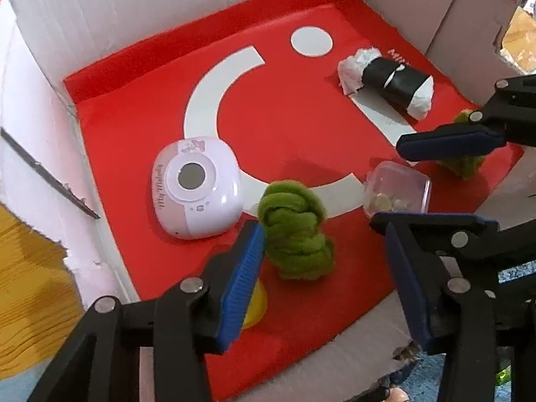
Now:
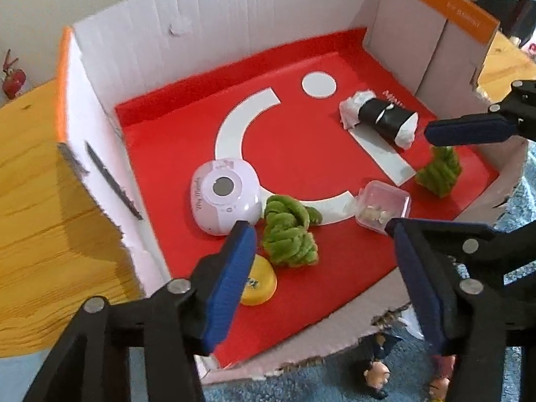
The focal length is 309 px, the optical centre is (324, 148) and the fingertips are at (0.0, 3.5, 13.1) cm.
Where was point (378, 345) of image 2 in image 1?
[396, 372]
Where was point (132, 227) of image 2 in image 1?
[84, 231]
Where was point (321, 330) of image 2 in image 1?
[329, 358]
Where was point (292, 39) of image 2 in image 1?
out of view
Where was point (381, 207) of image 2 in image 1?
[395, 194]
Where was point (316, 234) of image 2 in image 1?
[323, 230]
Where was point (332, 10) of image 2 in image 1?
out of view
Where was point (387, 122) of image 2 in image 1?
[398, 86]
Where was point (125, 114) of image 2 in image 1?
[77, 86]
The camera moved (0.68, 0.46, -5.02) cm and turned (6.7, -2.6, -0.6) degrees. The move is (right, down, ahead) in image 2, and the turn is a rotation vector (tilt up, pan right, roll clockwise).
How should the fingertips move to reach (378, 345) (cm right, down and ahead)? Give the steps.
In image 1: (396, 372)
Lens distortion: too large to triangulate
Depth by eye ≈ 15.5 cm
Right of the camera ≈ 3.2 cm
Down from the camera ≈ 11.8 cm
Offset = (right, down, depth) - fingertips = (3.2, 11.8, 15.5) - (0.0, 3.5, 13.1) = (3.2, 8.3, 2.4) cm
Between the fingers? no
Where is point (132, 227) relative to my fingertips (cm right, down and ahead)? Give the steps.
In image 1: (84, 231)
Lens distortion: too large to triangulate
Depth by eye ≈ 16.5 cm
Right of the camera ≈ -12.2 cm
Down from the camera ≈ 5.1 cm
Offset = (right, down, depth) - fingertips = (-12.2, 5.1, 16.5) - (0.0, 3.5, 13.1) = (-12.2, 1.6, 3.4) cm
Between the fingers? no
